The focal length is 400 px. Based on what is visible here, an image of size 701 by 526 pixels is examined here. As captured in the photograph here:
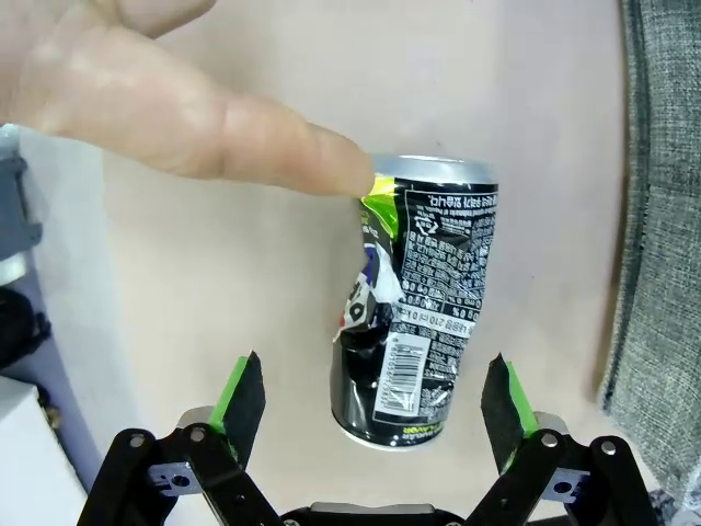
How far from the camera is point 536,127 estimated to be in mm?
154

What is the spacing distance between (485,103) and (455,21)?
38mm

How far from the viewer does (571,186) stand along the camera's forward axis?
0.528 feet

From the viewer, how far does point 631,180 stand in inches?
5.98

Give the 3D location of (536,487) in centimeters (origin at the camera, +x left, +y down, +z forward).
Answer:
(-4.2, 5.0, 7.6)

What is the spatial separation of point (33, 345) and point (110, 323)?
0.489 m

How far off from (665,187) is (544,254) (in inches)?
2.59

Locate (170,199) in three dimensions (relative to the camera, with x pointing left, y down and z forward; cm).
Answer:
(8.7, -3.3, 17.1)

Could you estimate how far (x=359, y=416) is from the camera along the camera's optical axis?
0.472 feet

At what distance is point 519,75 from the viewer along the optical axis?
0.147 meters

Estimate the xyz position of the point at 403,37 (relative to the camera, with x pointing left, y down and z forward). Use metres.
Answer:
(-0.020, -0.097, 0.145)

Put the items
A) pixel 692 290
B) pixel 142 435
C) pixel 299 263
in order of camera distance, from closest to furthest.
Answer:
pixel 142 435
pixel 692 290
pixel 299 263

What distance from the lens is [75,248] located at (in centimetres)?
112.3

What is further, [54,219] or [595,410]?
[54,219]

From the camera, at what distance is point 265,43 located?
0.148 m

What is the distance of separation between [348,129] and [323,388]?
0.126m

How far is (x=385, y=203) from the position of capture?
125 mm

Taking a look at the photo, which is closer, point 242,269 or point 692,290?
point 692,290

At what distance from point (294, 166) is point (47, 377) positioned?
185.7 cm

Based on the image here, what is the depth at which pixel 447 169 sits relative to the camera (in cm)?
11.8

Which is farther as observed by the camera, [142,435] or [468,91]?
[468,91]

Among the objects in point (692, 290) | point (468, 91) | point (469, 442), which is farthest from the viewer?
point (469, 442)

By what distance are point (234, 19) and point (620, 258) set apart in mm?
214
